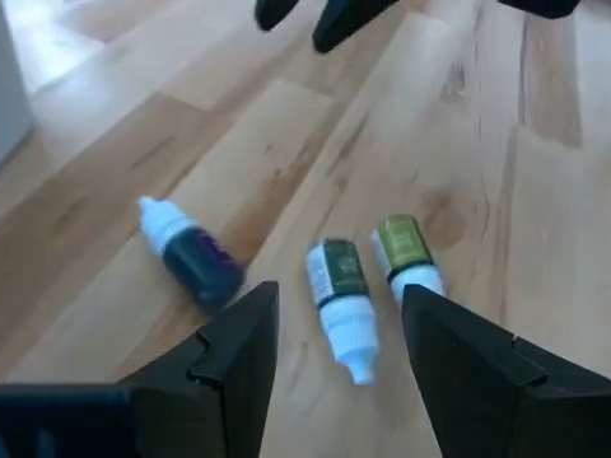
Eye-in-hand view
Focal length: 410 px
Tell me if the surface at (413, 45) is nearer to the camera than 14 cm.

No

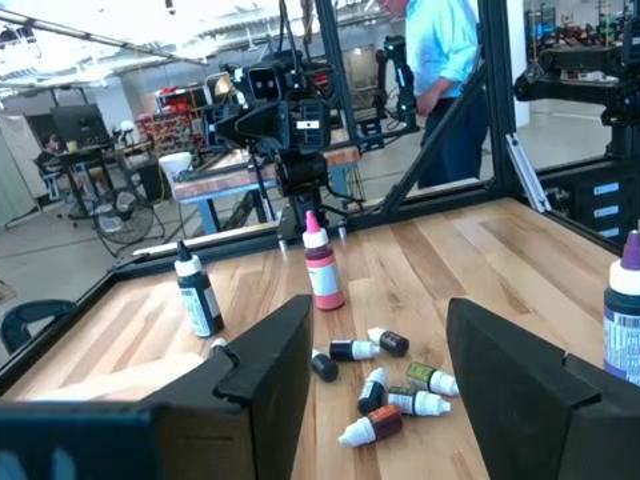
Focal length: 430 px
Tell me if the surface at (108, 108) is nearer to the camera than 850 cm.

Yes

